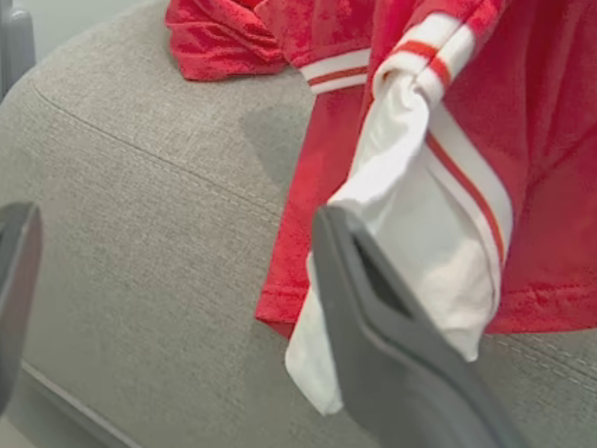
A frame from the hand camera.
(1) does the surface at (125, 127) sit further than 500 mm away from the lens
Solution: No.
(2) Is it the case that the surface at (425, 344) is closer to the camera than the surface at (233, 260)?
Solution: Yes.
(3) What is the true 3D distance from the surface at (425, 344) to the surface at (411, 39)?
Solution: 121 mm.
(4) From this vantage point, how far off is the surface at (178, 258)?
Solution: 374 mm.
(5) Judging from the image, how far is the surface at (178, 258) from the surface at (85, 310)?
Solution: 90 mm.
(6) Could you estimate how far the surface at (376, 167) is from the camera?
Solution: 179 mm.
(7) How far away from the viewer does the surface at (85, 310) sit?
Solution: 418 mm.
